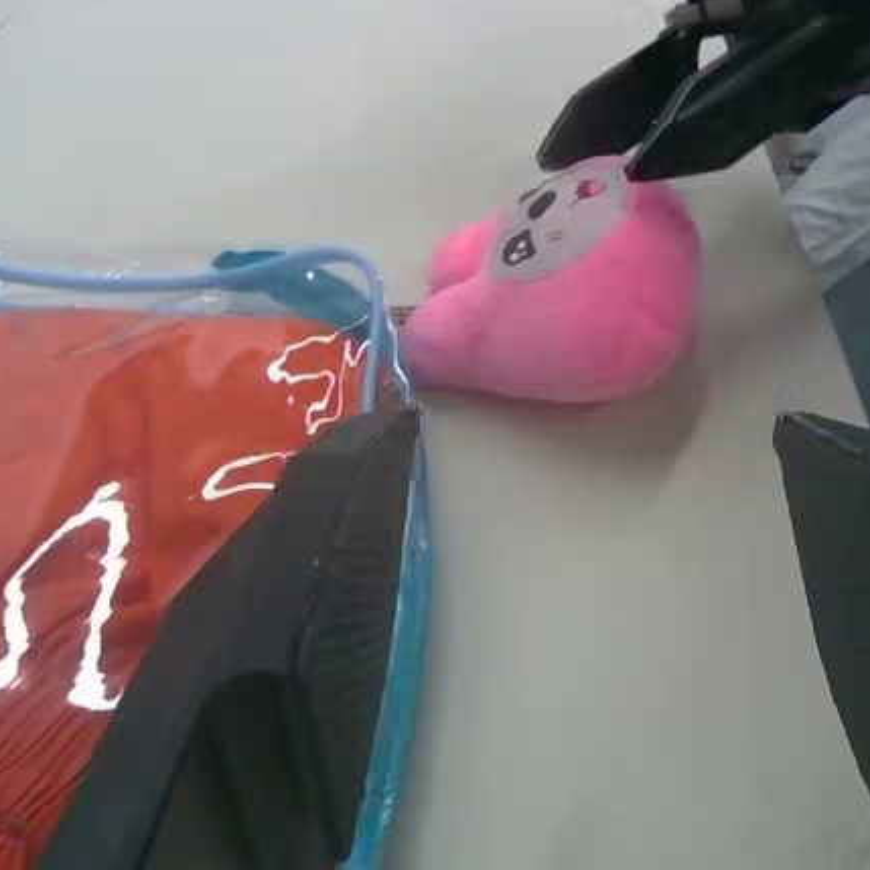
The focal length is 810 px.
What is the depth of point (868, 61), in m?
0.235
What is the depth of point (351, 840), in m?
0.072
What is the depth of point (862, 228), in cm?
89.8
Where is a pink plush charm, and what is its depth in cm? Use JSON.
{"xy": [560, 301], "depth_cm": 23.4}
